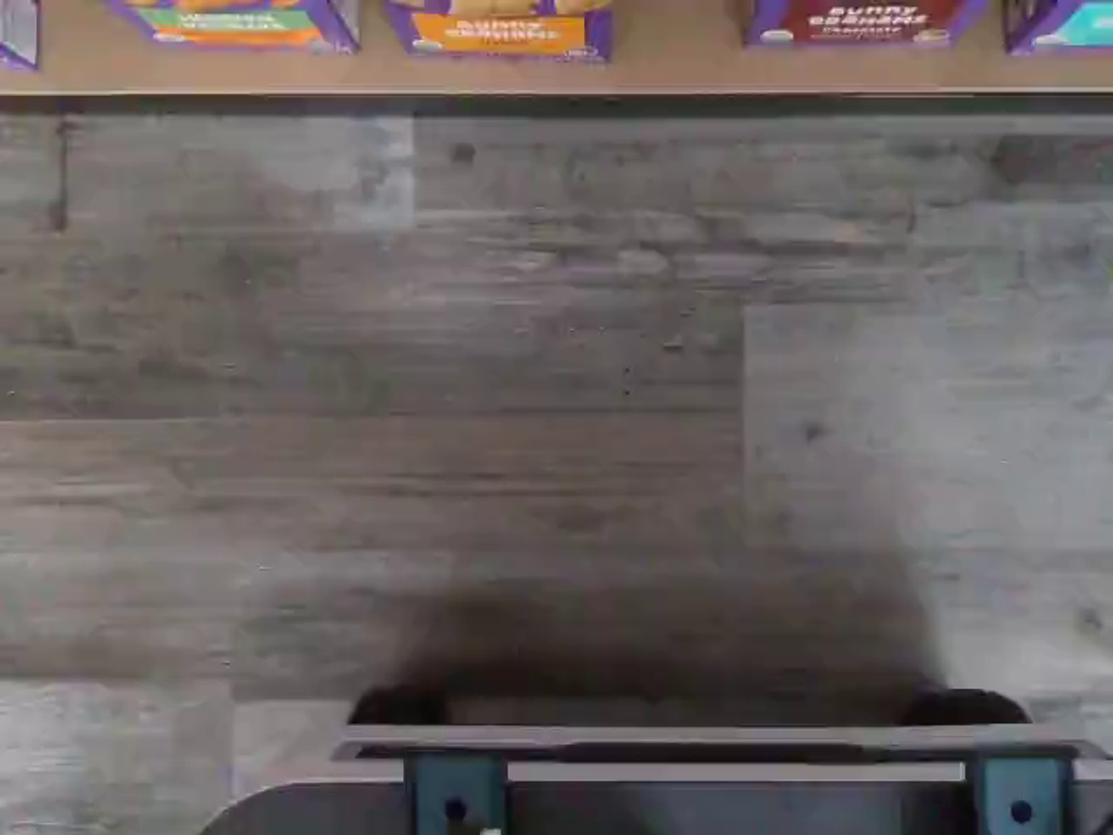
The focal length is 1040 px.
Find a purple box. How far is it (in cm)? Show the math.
Location: (562, 30)
Endpoints: (397, 31), (613, 31)
Size in the image = 613 - 397 = 216 px
Physical size ≈ 13.7 cm
Distance from the camera = focal length · physical size / size in the image = 1040 · 13.7 / 216 = 66.0 cm
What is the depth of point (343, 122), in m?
0.794
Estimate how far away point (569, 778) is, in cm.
48.4
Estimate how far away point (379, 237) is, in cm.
79.4
